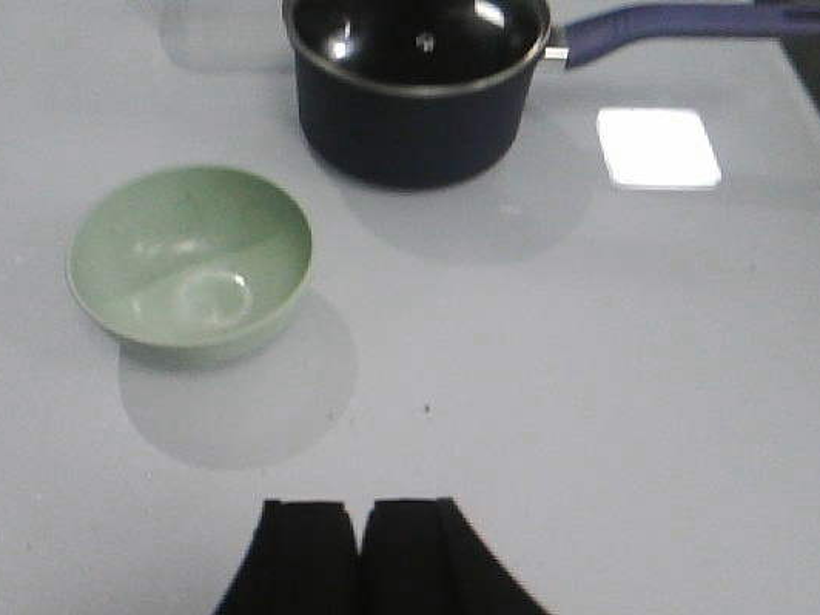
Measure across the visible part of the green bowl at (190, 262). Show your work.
Physical span ~ 13.2 cm
Opposite edges: (81, 223), (300, 292)
Span in the image = sqrt((300 - 81)**2 + (292 - 223)**2) = 230 px
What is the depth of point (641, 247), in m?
0.502
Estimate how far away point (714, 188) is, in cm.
53.3
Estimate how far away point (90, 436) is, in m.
0.417
